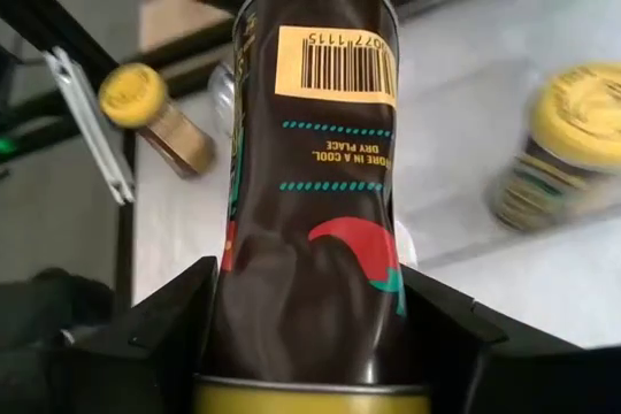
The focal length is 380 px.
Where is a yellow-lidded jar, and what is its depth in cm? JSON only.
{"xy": [135, 101], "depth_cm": 27.4}
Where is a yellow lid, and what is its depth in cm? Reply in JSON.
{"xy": [576, 127], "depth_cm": 16.4}
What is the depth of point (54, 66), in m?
0.343
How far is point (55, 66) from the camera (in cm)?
34.3
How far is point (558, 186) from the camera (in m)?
0.192
